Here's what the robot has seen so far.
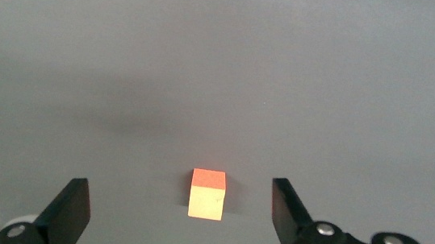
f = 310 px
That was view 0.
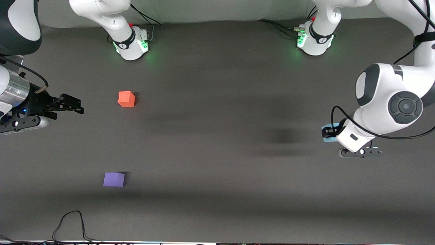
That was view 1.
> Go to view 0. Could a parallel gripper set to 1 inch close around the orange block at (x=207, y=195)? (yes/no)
no
